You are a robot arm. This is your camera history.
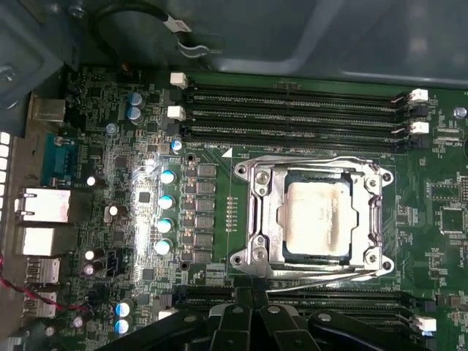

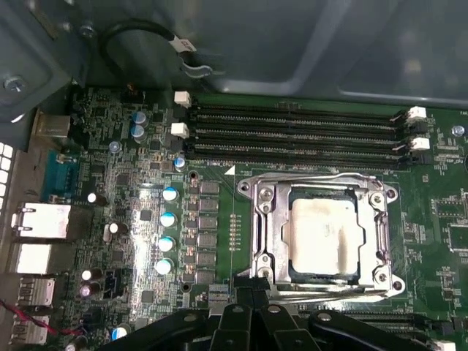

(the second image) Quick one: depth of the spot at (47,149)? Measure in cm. 16.6
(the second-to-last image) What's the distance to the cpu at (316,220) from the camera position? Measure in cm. 17.6
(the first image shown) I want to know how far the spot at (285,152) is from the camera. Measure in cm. 18.6
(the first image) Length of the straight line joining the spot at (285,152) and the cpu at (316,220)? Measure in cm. 4.7
